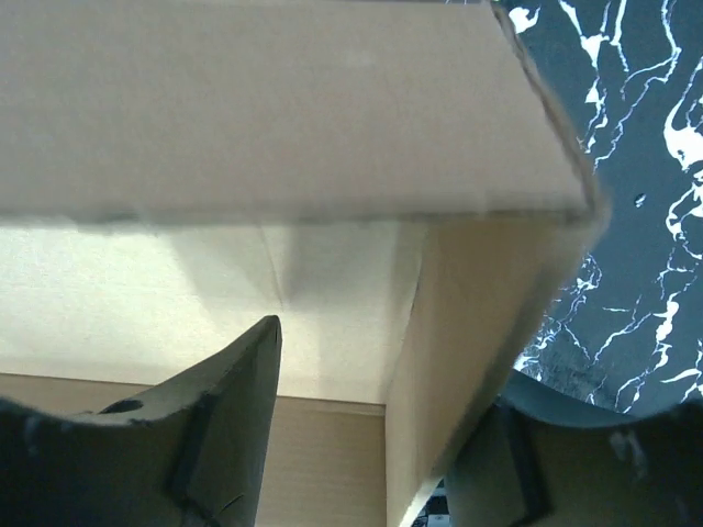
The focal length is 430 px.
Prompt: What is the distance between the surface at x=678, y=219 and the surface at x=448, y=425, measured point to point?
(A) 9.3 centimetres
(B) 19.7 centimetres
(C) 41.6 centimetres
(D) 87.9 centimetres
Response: B

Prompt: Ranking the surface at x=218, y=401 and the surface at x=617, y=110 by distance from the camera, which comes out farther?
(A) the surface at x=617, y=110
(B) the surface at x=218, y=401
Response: A

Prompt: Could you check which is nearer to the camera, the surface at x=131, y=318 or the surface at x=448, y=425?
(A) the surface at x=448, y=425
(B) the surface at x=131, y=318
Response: A

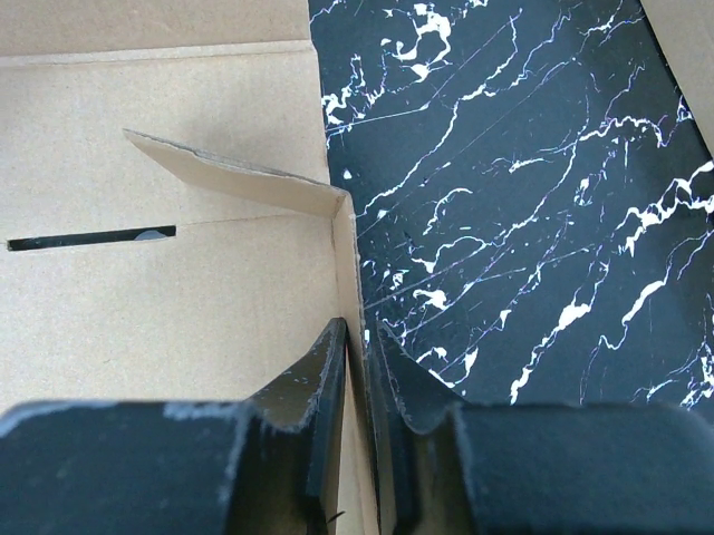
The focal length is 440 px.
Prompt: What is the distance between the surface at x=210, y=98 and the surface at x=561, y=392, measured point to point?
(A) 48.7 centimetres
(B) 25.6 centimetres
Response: B

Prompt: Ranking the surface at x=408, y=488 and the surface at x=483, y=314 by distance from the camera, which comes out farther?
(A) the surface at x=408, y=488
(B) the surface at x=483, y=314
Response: B

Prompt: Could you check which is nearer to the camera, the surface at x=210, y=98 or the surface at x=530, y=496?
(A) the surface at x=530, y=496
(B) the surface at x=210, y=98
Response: A

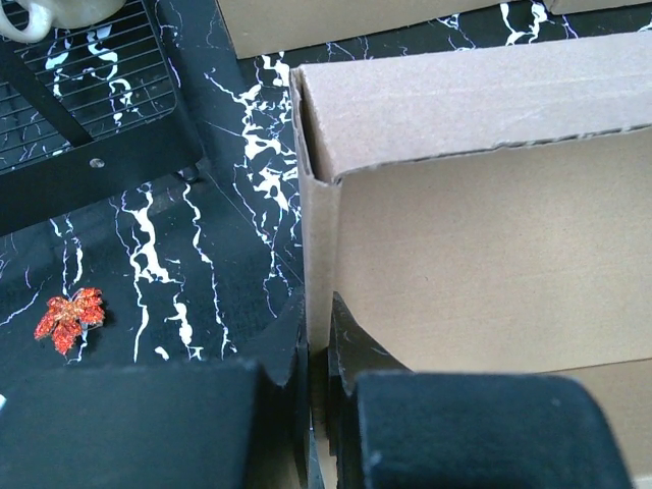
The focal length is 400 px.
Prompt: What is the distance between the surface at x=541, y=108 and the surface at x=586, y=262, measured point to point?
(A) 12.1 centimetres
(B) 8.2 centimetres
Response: A

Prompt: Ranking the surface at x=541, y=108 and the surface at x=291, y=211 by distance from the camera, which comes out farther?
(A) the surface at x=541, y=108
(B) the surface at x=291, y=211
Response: B

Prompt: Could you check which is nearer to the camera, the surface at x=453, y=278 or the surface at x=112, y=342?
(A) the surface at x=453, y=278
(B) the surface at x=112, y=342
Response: A

